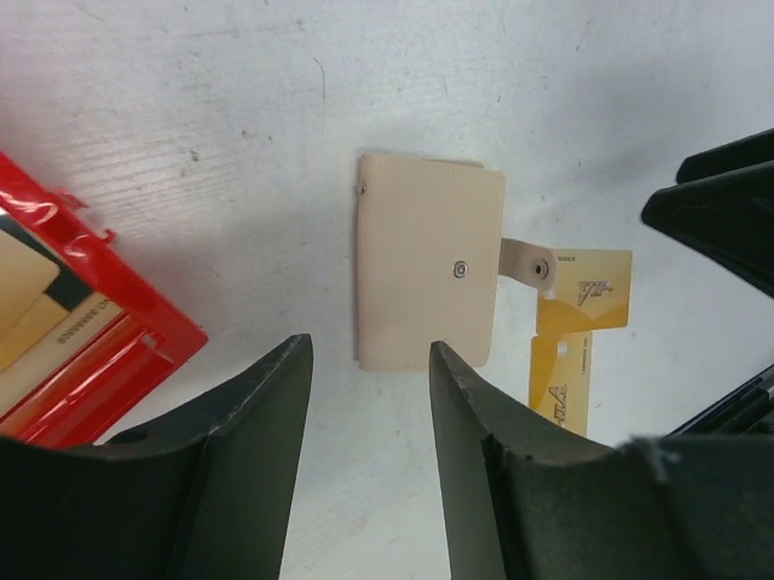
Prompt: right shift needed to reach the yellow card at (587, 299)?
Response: yep

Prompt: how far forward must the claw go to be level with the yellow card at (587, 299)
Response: 11.7 centimeters along the approach axis.

